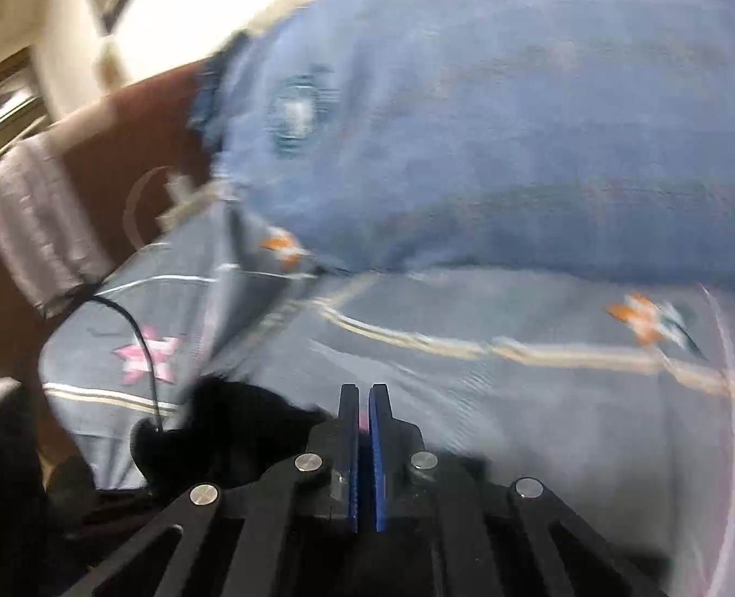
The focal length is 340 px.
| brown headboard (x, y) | (135,140) |
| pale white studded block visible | No |
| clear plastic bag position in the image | No clear plastic bag in this image |
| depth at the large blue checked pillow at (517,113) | 0.31 metres |
